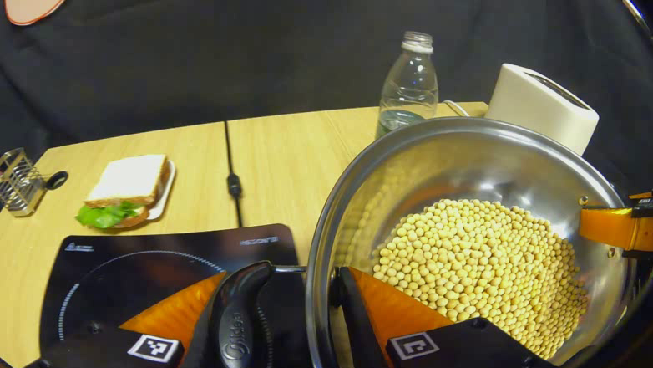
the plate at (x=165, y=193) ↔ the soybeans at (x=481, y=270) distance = 37.5 cm
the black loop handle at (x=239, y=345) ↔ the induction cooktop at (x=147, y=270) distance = 17.8 cm
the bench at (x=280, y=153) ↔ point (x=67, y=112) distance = 52.9 cm
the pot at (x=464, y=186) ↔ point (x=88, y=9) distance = 66.2 cm
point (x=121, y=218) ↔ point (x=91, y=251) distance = 7.1 cm
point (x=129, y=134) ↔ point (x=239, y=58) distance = 32.5 cm
